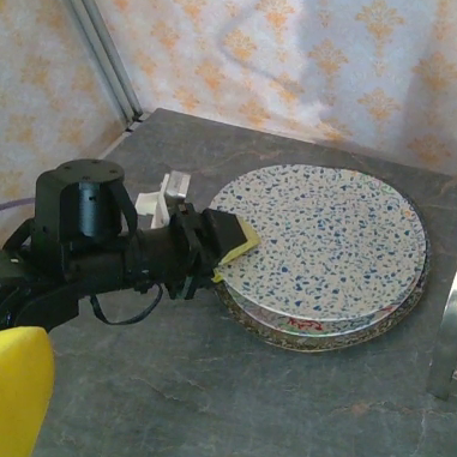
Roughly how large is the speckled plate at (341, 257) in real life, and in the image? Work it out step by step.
Physical size ≈ 20.6 cm
Opposite edges: (252, 251), (427, 251)
Size in the image = 427 − 252 = 175 px
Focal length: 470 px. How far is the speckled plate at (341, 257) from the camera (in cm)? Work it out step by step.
Distance = focal length × physical size ÷ size in the image = 470 × 20.6 ÷ 175 = 55.3 cm
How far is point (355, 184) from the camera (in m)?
0.63
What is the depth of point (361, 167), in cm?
69.3
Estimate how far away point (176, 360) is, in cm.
52.4
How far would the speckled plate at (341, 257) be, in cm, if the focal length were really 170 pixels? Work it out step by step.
Distance = focal length × physical size ÷ size in the image = 170 × 20.6 ÷ 175 = 20.0 cm
